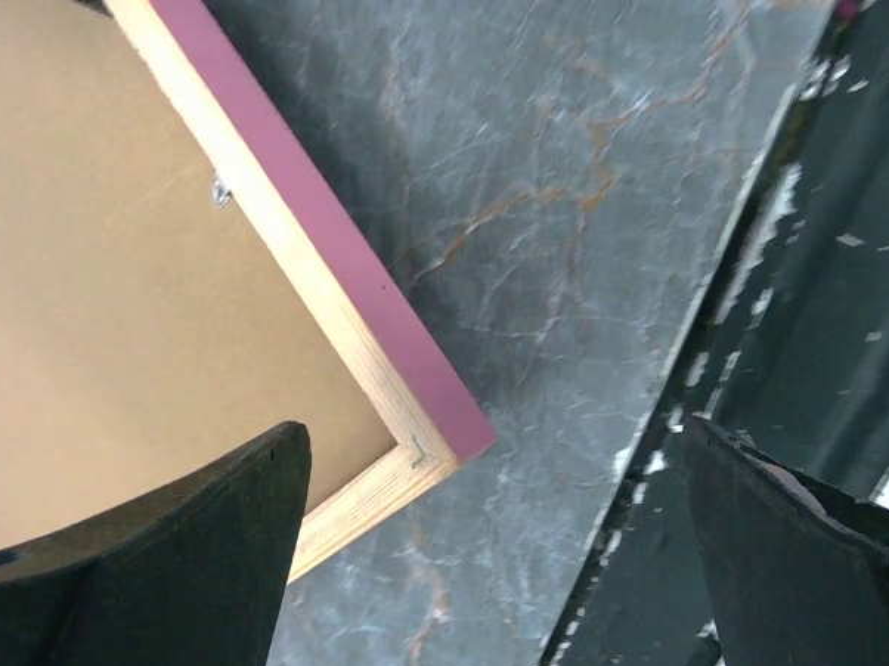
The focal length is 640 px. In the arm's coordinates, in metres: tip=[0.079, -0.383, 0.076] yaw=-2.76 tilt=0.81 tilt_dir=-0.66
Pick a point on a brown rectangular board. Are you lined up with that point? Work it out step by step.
Brown rectangular board: pixel (115, 318)
Going straight down, the gripper lands at: (591, 377)
Error right in the picture ≈ -0.230 m
Error up in the picture ≈ 0.008 m
Picture right, in the arm's axes = (cos(yaw), sin(yaw)) = (cos(-2.76), sin(-2.76)) = (-0.928, -0.372)
Picture up, in the arm's axes = (-sin(yaw), cos(yaw)) = (0.372, -0.928)
Move = error right × picture right + error up × picture up = -0.230 × (-0.928, -0.372) + 0.008 × (0.372, -0.928) = (0.216, 0.078) m
New position = tip + move = (0.079, -0.383) + (0.216, 0.078) = (0.295, -0.305) m
Distance to move = √(0.216² + 0.078²) = 0.230 m
Lined up (within 0.02 m)? 0.230 ≥ 0.02, so no
